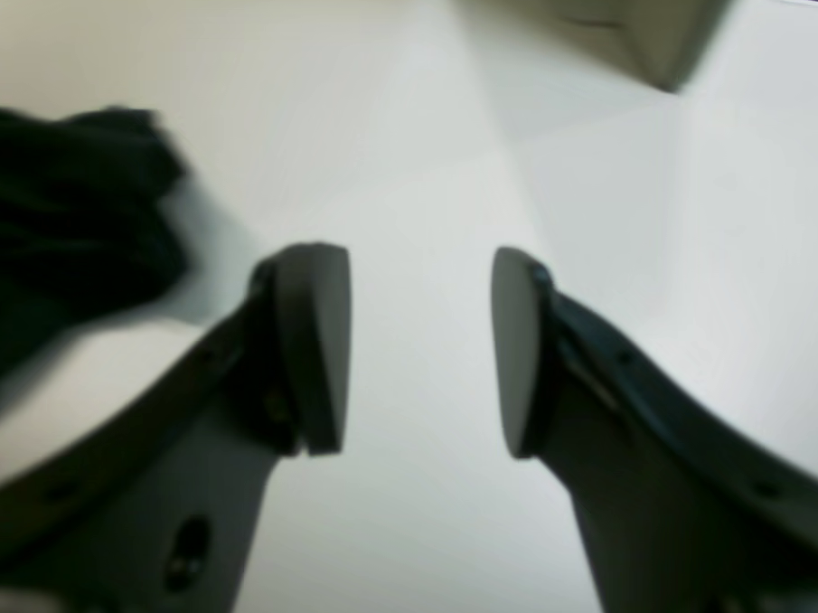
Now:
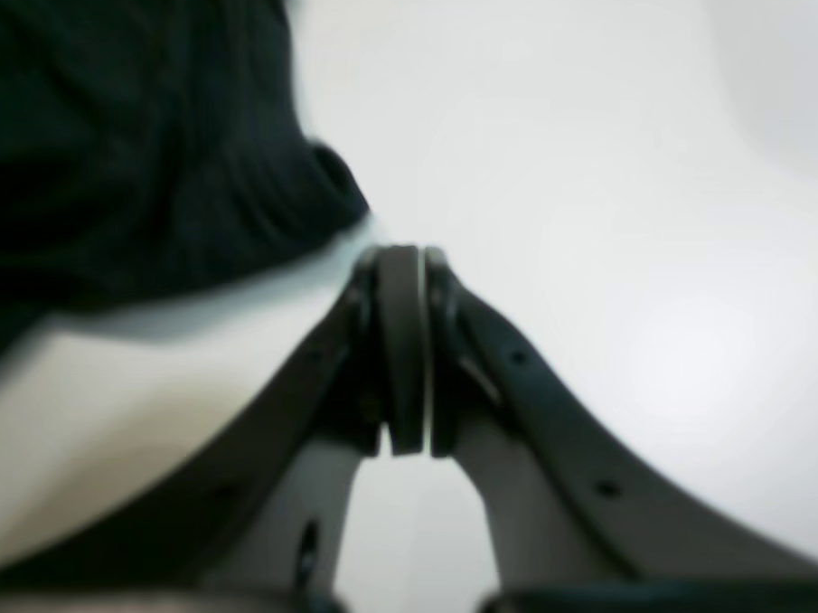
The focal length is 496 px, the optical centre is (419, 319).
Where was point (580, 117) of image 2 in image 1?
[442, 300]
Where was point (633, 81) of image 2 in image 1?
[483, 263]
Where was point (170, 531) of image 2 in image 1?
on the gripper
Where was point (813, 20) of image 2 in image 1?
[618, 195]
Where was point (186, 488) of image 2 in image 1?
on the gripper
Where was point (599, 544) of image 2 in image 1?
on the gripper
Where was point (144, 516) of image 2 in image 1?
on the gripper
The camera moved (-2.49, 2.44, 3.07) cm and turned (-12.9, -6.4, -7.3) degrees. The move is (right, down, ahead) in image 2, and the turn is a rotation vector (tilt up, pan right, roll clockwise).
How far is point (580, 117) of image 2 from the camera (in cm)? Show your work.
Same point in image 1: (442, 300)
Lens distortion: small
Corrected for the turn = (442, 300) rotated by (12.9, 6.4, 7.3) degrees = (510, 191)
Shift in y = 191 - 117 = 74 px
Pixels from centre = 191 - 319 = -128 px
Depth = (focal length * move down - pixels from centre * move ahead) / shift = (496 * 2.44 - (-128) * 3.07) / 74 = (1210.24 - (-392.96)) / 74 = 1603.2 / 74 = 21.7 cm
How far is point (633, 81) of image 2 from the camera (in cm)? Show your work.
Same point in image 1: (483, 263)
Lens distortion: small
Corrected for the turn = (483, 263) rotated by (12.9, 6.4, 7.3) degrees = (560, 156)
Shift in y = 156 - 81 = 75 px
Pixels from centre = 156 - 319 = -163 px
Depth = (focal length * move down - pixels from centre * move ahead) / shift = (496 * 2.44 - (-163) * 3.07) / 75 = (1210.24 - (-500.41)) / 75 = 1710.65 / 75 = 22.8 cm
